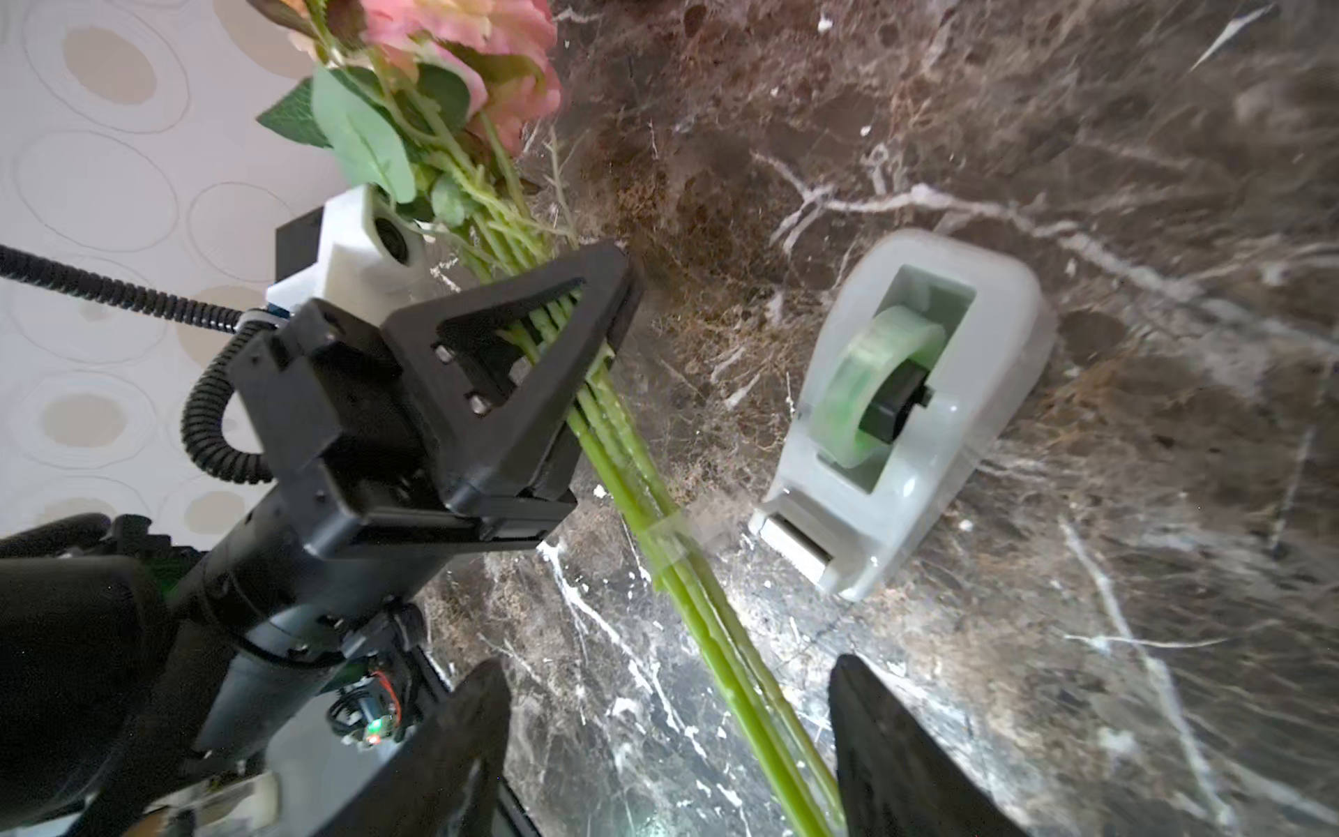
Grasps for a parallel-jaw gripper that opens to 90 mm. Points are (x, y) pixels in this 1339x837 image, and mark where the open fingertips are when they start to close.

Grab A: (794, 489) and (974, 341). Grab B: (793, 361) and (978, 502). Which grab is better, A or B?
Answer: B

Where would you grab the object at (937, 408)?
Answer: [[788, 370], [987, 499]]

